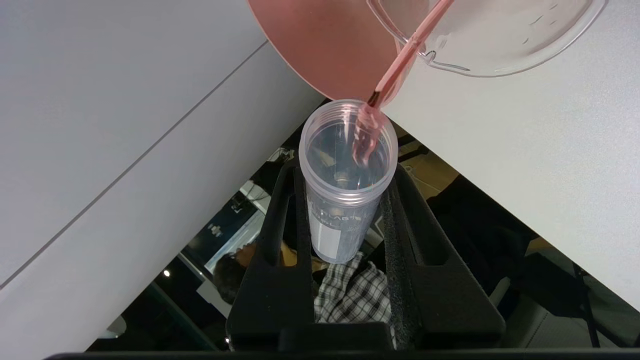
Prompt: What is the distance between the camera and the point at (185, 29), in centimetres?
Response: 32 cm.

Prompt: Could you estimate how far the point at (64, 216) is from the camera, in centimetres?
Response: 35 cm.

Prompt: whats closer to the camera the point at (163, 23) or the point at (68, 206)
Response: The point at (163, 23).

Prompt: Work out whether the point at (103, 298) or the point at (62, 127) is the more distant one.
Response: The point at (103, 298).

Prompt: How far is the point at (336, 89) from where the picture was taken, in centimetres?
Response: 28 cm.

